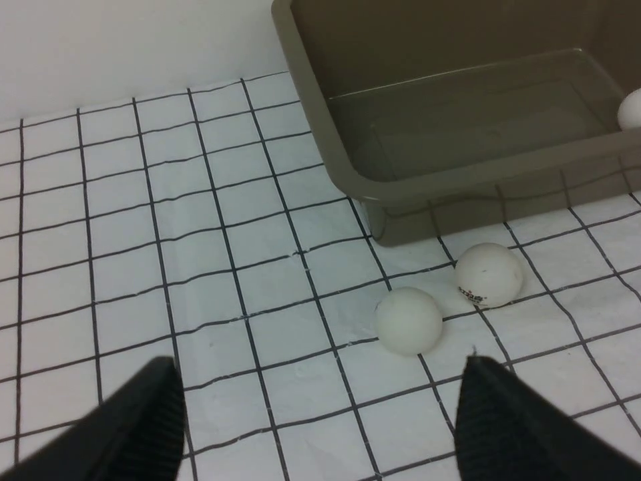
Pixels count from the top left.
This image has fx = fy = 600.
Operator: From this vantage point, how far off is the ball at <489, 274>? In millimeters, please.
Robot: 360 millimeters
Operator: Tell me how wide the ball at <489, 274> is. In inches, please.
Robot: 1.5 inches
